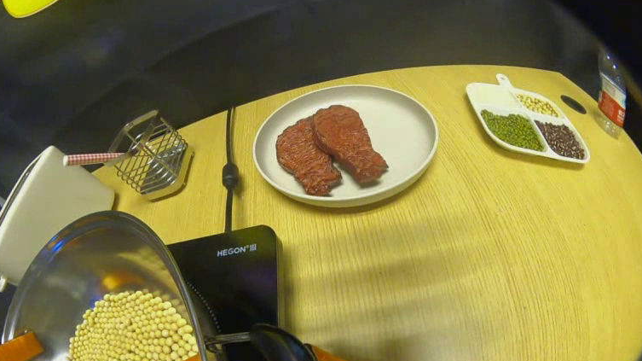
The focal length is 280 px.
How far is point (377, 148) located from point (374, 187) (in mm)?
62

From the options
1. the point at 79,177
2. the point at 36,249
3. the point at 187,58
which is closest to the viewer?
the point at 36,249

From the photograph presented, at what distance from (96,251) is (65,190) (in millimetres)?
205

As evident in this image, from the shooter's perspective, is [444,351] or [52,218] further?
[52,218]

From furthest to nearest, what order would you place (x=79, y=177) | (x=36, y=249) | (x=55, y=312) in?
(x=79, y=177) > (x=36, y=249) > (x=55, y=312)

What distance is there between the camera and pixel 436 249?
213 mm

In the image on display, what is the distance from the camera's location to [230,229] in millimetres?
253

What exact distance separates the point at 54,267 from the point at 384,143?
1.195ft

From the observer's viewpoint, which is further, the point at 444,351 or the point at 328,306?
the point at 328,306

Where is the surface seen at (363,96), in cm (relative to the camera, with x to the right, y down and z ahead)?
(6.2, -13.2, 36.2)

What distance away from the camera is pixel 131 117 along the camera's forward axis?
429 mm

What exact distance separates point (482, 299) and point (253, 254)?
0.613ft

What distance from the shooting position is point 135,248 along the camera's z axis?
0.151 m

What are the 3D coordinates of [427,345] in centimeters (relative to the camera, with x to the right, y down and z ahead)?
(8.7, 12.9, 15.8)

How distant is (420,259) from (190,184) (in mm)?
300

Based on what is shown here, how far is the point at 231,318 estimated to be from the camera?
0.494 ft

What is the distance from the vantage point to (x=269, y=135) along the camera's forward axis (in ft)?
1.101

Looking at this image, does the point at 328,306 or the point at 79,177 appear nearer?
the point at 328,306

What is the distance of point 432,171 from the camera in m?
0.272

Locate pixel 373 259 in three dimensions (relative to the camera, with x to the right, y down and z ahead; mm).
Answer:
(46, 73, 220)

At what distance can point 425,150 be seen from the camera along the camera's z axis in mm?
273

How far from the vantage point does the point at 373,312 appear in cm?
18.7

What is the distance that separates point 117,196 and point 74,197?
11.0 cm
